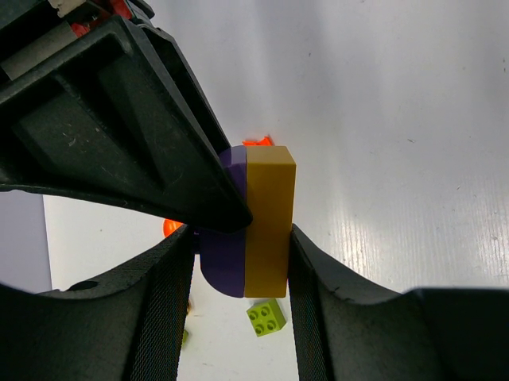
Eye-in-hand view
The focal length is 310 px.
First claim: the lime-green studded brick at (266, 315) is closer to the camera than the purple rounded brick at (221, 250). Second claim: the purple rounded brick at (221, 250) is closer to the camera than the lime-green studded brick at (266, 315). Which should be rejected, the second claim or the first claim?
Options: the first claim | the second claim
the first claim
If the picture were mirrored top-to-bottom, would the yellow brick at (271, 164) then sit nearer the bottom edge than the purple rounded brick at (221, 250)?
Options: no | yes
yes
